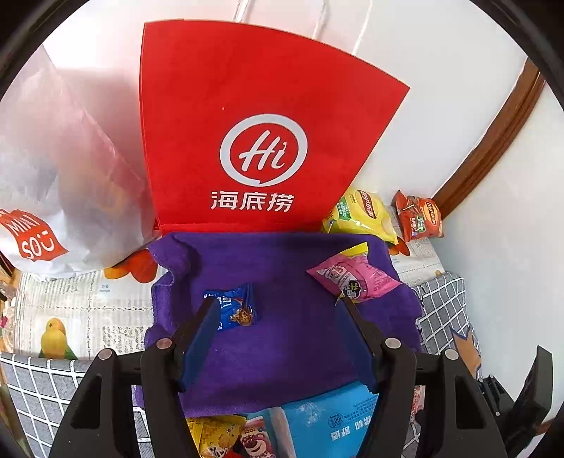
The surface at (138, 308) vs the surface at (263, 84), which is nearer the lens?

surface at (263, 84)

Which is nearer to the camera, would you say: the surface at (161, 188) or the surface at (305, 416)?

surface at (305, 416)

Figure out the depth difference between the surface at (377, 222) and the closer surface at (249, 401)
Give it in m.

0.210

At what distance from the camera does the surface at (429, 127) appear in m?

0.304

